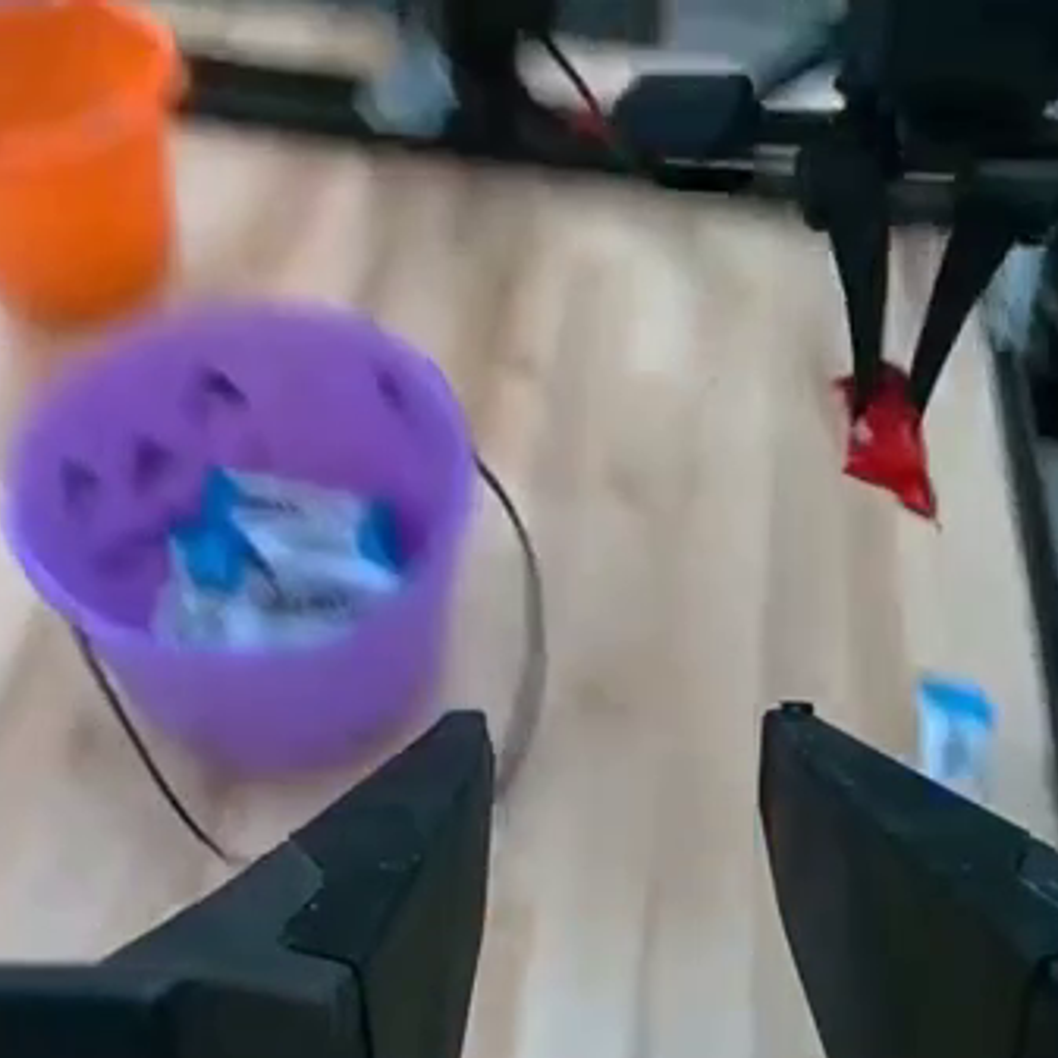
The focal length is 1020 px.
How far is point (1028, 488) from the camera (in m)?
0.585
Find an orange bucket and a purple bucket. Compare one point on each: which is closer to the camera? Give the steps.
Orange bucket: pixel (14, 92), depth ≈ 60.5 cm
Purple bucket: pixel (287, 390), depth ≈ 46.2 cm
Compare the depths: 46.2 < 60.5
Closer: purple bucket
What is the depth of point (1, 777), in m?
0.444
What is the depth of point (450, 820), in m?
0.080
